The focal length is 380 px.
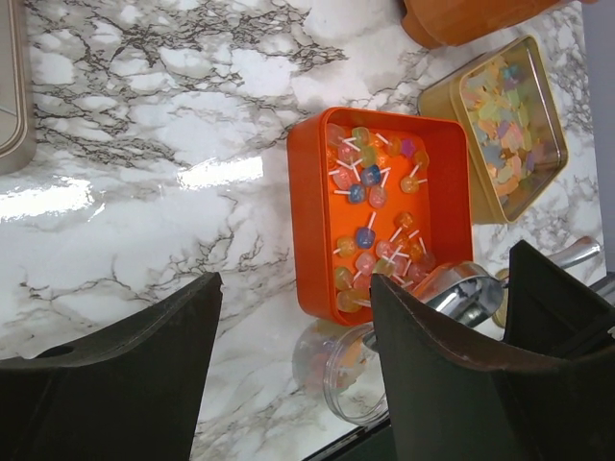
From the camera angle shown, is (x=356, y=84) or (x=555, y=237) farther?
(x=555, y=237)

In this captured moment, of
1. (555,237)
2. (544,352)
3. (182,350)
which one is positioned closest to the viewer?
(182,350)

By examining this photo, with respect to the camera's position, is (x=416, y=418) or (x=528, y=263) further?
(x=528, y=263)

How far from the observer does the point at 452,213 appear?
0.412 m

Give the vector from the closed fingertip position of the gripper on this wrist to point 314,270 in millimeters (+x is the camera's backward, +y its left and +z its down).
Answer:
(-172, -10, 11)

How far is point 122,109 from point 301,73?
0.535ft

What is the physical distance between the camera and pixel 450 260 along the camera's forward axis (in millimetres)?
420

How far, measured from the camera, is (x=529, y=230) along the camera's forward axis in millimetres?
563

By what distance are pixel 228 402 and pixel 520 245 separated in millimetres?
263

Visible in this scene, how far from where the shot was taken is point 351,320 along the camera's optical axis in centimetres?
32.1

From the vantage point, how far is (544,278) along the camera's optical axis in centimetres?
24.9

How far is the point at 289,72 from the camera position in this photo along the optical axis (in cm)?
34.6

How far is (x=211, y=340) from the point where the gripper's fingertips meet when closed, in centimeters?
3.8

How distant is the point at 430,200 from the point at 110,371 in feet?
1.354

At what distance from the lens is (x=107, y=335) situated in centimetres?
8.6

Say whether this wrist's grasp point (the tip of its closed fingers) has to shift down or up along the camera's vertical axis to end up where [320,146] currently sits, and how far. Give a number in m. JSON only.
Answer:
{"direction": "up", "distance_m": 0.090}

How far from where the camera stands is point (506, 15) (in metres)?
0.354

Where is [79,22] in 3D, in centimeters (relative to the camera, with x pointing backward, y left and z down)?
(-25.8, 16.0, -14.8)

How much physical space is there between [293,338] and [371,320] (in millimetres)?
76

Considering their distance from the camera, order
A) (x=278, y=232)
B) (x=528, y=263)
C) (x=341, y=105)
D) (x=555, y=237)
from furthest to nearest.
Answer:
1. (x=555, y=237)
2. (x=341, y=105)
3. (x=278, y=232)
4. (x=528, y=263)

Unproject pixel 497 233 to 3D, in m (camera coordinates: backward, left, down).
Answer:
(-0.518, -0.259, -0.002)

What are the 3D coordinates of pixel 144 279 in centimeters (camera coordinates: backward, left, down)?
(-28.1, 12.4, 3.3)

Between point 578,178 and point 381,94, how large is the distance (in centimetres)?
45.9

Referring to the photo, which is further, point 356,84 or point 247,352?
point 356,84

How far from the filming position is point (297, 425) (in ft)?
1.151

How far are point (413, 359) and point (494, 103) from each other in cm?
49.4

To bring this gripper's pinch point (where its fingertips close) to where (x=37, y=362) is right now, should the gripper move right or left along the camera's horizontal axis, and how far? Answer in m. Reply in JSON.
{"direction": "left", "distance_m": 0.041}
